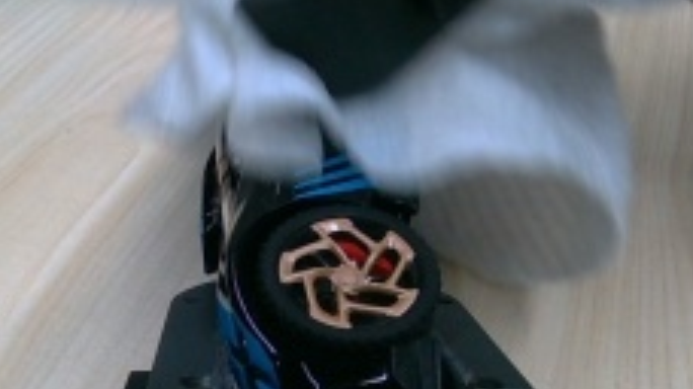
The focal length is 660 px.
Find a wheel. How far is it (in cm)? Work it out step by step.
Pixel: (348, 268)
Endpoints: (256, 278), (439, 278)
Apparent size = 439 − 256 = 183 px
True size ≈ 1.9 cm
Depth = focal length × true size ÷ apparent size = 660 × 1.9 ÷ 183 = 6.9 cm
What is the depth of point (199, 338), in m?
0.080
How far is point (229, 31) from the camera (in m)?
0.084
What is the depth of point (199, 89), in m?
0.085
